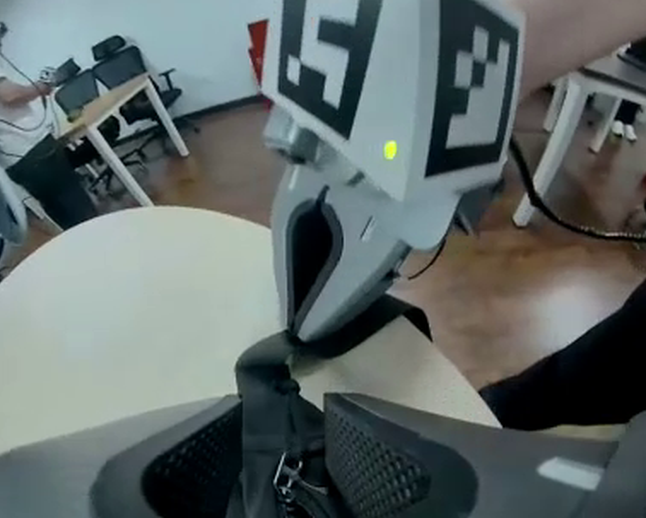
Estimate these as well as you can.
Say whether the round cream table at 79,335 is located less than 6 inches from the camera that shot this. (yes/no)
no
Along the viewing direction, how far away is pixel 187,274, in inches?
9.5 inches
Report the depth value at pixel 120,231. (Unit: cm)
29.7 centimeters
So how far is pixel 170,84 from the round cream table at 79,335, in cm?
285.8 centimeters
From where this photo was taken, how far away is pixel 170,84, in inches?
79.6 inches
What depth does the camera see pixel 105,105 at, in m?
1.122 meters
